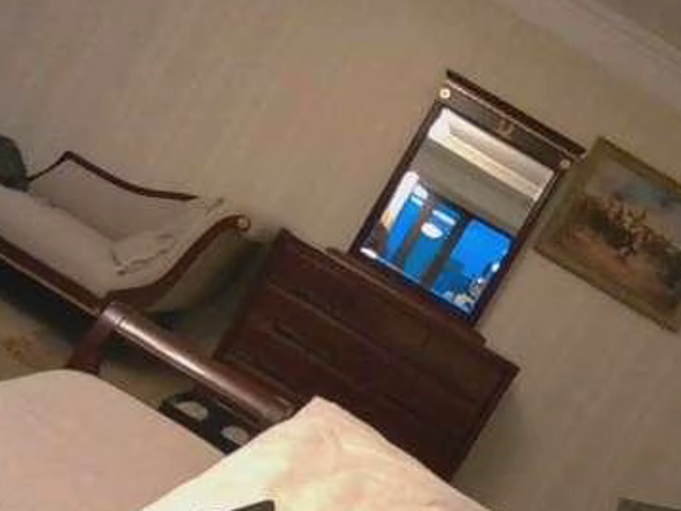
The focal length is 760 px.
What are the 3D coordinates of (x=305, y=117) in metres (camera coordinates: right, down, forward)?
(-0.153, -0.630, 3.636)

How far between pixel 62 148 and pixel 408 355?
1944mm

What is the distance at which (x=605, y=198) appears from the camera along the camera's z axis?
346.2cm

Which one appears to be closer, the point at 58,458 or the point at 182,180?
the point at 58,458

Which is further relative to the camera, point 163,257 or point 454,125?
point 454,125

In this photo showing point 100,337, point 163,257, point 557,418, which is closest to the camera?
point 100,337

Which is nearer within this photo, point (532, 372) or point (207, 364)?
point (207, 364)

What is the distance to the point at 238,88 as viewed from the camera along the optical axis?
12.063 feet

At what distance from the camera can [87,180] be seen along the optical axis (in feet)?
12.029

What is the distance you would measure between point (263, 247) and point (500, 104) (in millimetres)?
1268

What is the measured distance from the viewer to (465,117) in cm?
353.5

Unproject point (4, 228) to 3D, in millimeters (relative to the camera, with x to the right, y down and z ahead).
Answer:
(-1287, -94, 3065)

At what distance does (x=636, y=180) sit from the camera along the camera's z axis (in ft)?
11.316

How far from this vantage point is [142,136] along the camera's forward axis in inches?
146.42

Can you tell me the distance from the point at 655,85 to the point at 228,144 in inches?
78.35

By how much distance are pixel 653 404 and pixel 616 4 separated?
1811 mm

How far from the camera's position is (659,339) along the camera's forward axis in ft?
11.188

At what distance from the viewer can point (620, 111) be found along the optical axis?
3.470 metres

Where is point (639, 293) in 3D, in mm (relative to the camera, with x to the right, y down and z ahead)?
(1401, 176, 3428)

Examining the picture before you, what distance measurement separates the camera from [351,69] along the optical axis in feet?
11.872

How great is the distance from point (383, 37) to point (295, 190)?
809 mm

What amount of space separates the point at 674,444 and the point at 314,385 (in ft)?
5.707

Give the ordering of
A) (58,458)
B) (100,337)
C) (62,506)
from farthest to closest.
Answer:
1. (100,337)
2. (58,458)
3. (62,506)
